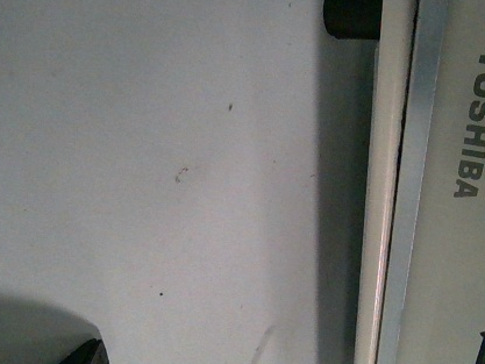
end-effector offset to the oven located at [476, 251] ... Right 6 centimeters, up 0 centimeters and forward 3 centimeters.
